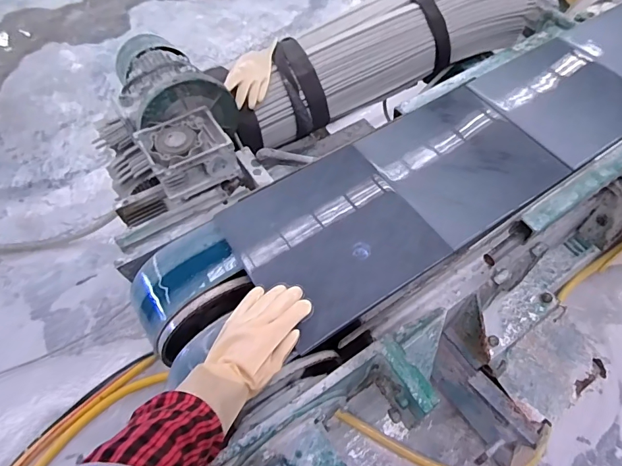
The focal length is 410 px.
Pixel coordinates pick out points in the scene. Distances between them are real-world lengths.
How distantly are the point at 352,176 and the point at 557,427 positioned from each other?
1.068 meters

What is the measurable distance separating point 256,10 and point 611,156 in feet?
6.947

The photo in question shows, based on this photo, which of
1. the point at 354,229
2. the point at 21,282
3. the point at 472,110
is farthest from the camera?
the point at 21,282

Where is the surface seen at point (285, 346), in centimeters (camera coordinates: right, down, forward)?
(-3.4, 16.6, 59.2)

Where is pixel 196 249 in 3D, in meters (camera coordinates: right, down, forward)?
(-0.197, 0.031, 0.737)

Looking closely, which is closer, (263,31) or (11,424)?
(11,424)

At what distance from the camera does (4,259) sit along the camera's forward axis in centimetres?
152.4

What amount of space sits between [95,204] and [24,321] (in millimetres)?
481

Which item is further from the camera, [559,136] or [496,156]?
[559,136]

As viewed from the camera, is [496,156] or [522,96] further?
[522,96]

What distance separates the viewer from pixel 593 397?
1213 mm

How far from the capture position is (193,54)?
214.1 cm

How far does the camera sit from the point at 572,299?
141.2 centimetres

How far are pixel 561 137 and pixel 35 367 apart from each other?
1617mm

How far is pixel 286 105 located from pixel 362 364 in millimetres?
686

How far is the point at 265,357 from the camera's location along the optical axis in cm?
57.4

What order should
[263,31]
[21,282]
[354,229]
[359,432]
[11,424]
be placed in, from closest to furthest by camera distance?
[354,229]
[359,432]
[11,424]
[21,282]
[263,31]

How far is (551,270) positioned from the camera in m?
1.013

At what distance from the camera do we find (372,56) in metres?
1.073

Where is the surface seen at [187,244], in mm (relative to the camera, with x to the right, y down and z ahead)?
(-215, 22, 750)

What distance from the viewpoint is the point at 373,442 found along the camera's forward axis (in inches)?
47.03

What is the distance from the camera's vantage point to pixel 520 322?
95.1 cm

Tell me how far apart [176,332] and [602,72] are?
102.1 cm
